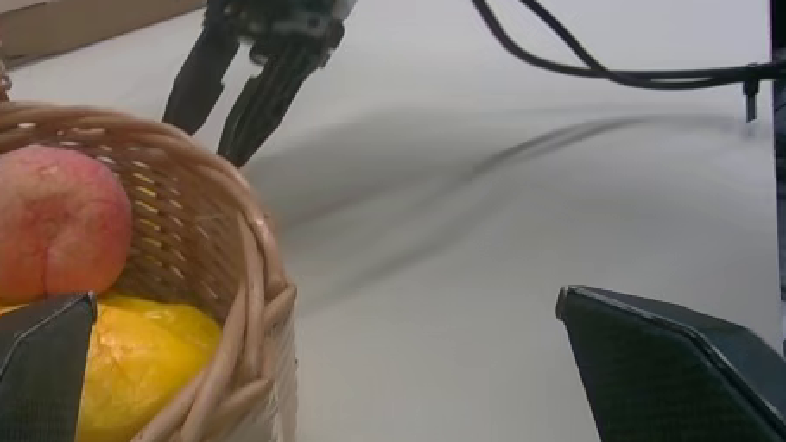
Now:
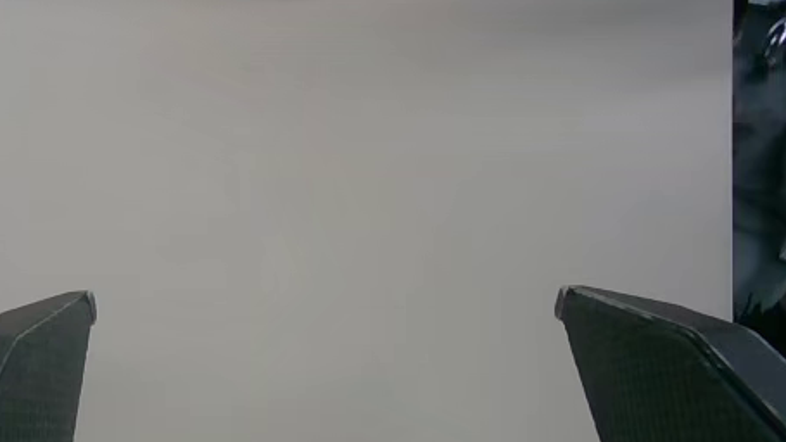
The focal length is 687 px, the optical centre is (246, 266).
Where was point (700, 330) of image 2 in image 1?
on the gripper
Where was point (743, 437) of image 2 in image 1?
on the gripper
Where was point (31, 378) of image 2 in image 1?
on the gripper
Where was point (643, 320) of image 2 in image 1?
on the gripper
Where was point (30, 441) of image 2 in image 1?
on the gripper
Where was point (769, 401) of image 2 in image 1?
on the gripper
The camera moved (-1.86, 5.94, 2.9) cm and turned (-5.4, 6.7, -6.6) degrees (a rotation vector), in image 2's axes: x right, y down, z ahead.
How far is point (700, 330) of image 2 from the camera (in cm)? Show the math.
Same point in image 1: it moves with the camera, so can't triangulate
Depth by eye ≈ 7.4 cm
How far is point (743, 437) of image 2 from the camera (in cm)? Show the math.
Same point in image 1: it moves with the camera, so can't triangulate
Depth by eye ≈ 6.4 cm
